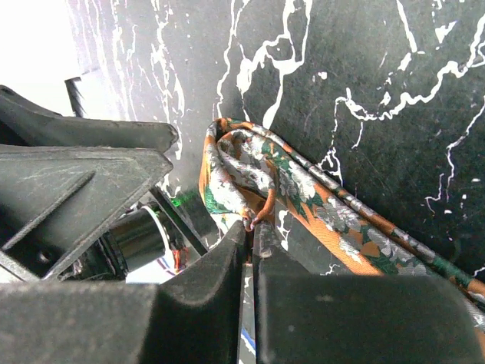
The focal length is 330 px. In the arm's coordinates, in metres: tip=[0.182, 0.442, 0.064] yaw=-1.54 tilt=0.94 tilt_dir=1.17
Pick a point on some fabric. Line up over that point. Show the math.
Fabric: at (257, 174)
Going straight down, the gripper lands at: (300, 203)
Error right in the picture ≈ -0.019 m
Error up in the picture ≈ 0.014 m
Picture right, in the arm's axes = (cos(yaw), sin(yaw)) = (cos(-1.54), sin(-1.54)) = (0.031, -1.000)
Picture up, in the arm's axes = (-sin(yaw), cos(yaw)) = (1.000, 0.031)
Move = error right * picture right + error up * picture up = -0.019 * (0.031, -1.000) + 0.014 * (1.000, 0.031) = (0.013, 0.019) m
Goal = tip + move = (0.182, 0.442) + (0.013, 0.019) = (0.195, 0.461) m
Length of the move = sqrt(0.013^2 + 0.019^2) = 0.023 m
Lined up before the move (within 0.02 m)? 0.023 >= 0.02, so no
